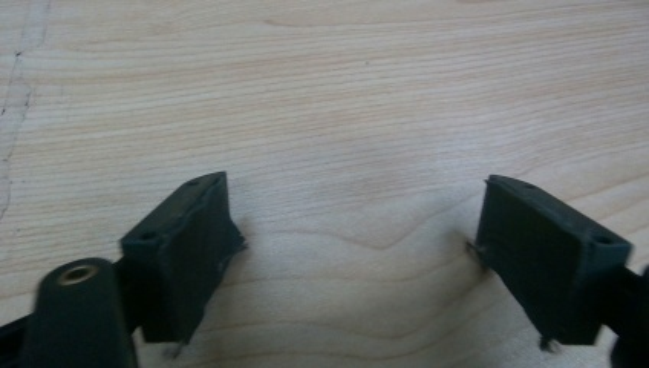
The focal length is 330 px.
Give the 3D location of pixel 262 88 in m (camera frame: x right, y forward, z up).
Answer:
(-0.028, 0.148, 0.043)

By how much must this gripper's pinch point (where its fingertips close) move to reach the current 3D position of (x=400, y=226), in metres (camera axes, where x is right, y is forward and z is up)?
(0.018, 0.009, -0.008)

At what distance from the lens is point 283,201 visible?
0.411 feet

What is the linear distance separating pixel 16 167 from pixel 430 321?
16.3 cm

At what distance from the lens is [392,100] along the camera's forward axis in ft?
0.482

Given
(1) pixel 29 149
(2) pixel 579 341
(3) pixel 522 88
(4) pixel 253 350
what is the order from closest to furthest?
(2) pixel 579 341 < (4) pixel 253 350 < (1) pixel 29 149 < (3) pixel 522 88

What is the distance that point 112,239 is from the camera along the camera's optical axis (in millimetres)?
116

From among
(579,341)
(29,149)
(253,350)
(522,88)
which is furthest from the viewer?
(522,88)

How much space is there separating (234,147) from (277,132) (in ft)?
0.061

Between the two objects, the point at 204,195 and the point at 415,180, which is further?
the point at 415,180

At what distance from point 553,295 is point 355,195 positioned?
0.233ft

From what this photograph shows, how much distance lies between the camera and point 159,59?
0.153m

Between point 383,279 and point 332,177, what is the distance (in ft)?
0.140

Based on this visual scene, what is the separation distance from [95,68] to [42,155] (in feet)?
0.153

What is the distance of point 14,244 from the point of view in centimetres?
11.4

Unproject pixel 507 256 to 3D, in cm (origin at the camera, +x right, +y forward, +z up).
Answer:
(4.7, 8.5, -1.9)

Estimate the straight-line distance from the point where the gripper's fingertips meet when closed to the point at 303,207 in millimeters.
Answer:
21

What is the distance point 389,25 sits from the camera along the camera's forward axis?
167mm

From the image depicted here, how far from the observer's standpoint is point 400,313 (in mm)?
110

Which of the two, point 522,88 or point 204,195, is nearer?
point 204,195

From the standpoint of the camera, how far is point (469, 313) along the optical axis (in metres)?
0.111

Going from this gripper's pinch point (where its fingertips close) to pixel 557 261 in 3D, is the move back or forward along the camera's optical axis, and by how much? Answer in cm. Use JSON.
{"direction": "back", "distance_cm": 4.6}

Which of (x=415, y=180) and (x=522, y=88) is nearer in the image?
(x=415, y=180)

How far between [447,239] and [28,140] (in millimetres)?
169

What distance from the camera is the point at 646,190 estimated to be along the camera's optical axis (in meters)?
0.131

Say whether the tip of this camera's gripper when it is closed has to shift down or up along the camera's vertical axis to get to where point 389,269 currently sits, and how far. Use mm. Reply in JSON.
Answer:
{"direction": "down", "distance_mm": 22}

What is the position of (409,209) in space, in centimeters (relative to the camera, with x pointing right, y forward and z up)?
(3.2, 12.6, -0.9)
